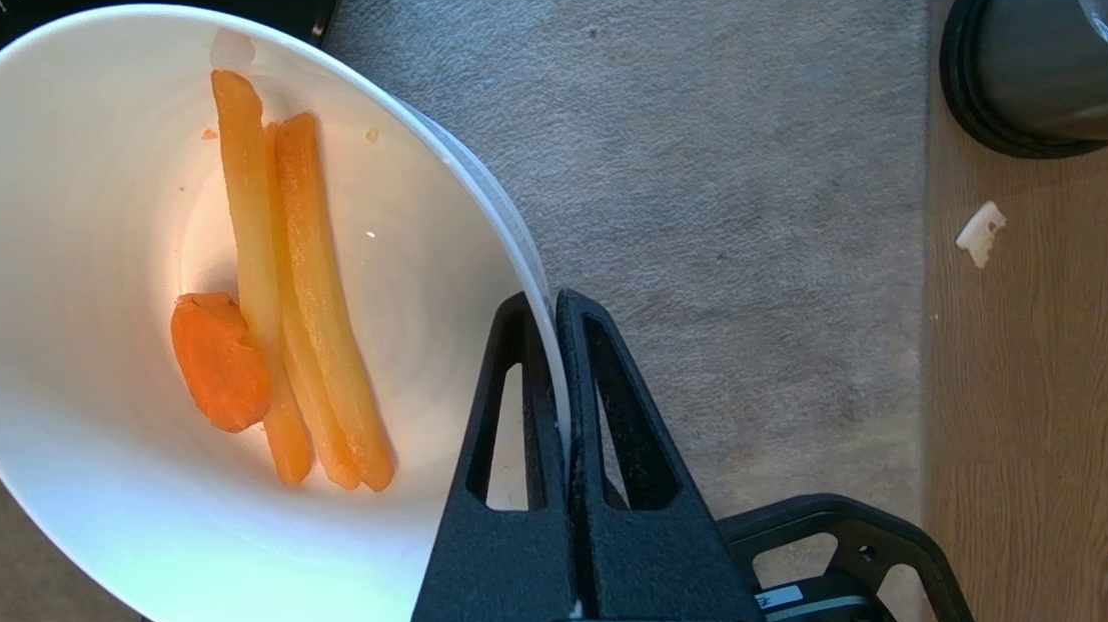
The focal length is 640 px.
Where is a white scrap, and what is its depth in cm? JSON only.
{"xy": [975, 238], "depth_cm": 69.4}
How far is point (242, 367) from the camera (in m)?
0.134
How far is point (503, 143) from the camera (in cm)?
70.7
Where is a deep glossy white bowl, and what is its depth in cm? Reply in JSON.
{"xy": [77, 223], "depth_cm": 12.8}
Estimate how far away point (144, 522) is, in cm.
13.8
